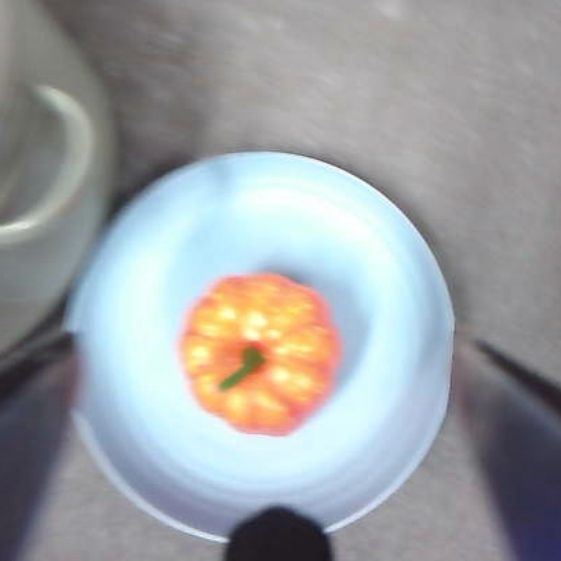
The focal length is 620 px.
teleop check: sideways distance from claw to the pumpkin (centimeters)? 0.4 to the left
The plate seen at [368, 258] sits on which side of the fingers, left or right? right
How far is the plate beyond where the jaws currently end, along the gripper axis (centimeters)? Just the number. 19.9
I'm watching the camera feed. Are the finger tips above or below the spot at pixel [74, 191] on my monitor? below
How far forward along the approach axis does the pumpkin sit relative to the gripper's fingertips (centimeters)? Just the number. 12.6
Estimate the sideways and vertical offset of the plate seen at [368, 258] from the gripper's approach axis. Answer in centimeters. 5.6 to the right, 6.8 down
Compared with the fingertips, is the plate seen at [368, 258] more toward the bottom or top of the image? top
